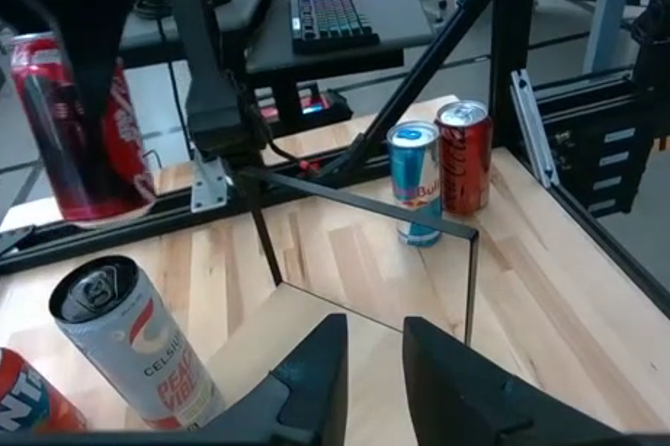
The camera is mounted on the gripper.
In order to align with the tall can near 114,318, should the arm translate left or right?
Going by the photo, left.
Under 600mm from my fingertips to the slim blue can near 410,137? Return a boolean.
True
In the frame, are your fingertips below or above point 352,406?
In the frame, the fingertips are above point 352,406.
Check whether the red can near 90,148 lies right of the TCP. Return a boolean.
False
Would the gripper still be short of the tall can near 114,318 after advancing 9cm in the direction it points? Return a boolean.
True
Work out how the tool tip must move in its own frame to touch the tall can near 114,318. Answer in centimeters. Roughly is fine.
Move 14cm to the left, 7cm down and 14cm forward.
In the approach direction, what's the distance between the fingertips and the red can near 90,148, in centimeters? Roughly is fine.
Estimated 21cm.
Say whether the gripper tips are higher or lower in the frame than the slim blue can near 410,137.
In the frame, the gripper tips appear lower than the slim blue can near 410,137.
